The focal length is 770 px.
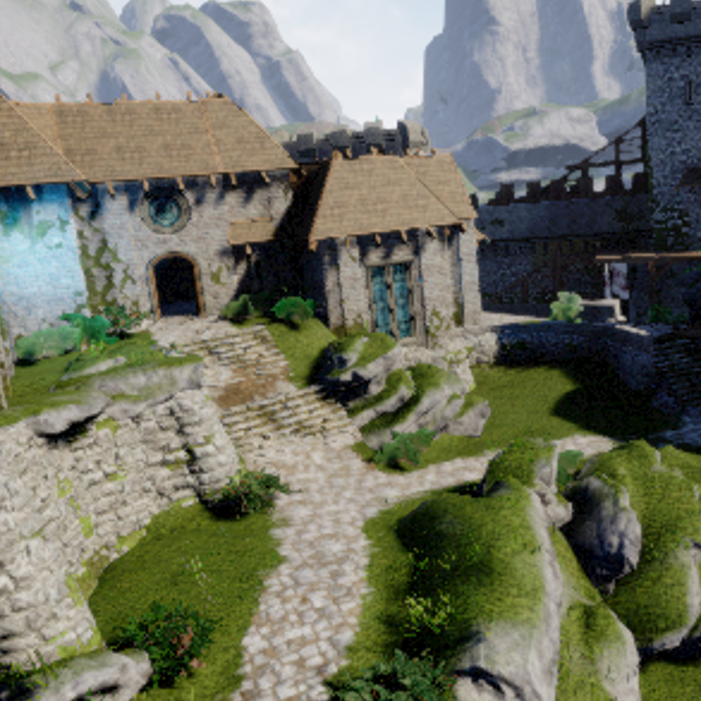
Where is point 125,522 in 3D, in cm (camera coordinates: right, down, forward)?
(-578, 453, 2150)

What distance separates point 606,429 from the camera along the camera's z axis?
2824cm

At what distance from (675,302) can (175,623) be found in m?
45.2

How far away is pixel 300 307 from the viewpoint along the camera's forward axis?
3246 cm

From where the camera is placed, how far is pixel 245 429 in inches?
1058

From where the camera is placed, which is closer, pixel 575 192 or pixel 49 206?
pixel 49 206

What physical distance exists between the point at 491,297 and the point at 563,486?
35089 millimetres

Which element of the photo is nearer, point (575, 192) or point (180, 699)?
point (180, 699)

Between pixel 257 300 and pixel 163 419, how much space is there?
1172cm

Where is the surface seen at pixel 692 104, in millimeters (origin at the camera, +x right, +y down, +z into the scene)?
(23378, -16843, 49020)

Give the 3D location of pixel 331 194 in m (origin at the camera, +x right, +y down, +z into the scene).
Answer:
(-0.65, -6.66, 32.93)

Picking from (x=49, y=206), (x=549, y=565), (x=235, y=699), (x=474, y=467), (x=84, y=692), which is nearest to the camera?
(x=84, y=692)

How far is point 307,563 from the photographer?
19.2 metres

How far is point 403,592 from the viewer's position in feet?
57.9

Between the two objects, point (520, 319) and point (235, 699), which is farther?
point (520, 319)

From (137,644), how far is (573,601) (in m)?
9.77

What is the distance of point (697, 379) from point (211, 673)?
23.1m

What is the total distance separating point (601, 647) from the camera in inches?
662

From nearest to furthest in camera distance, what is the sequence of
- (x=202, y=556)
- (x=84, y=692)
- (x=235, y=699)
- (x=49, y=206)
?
(x=84, y=692) → (x=235, y=699) → (x=202, y=556) → (x=49, y=206)

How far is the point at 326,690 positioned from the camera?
1496 cm

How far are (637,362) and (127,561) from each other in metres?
21.5

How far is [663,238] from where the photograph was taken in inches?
2043

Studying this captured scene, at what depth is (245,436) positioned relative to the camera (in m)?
26.6
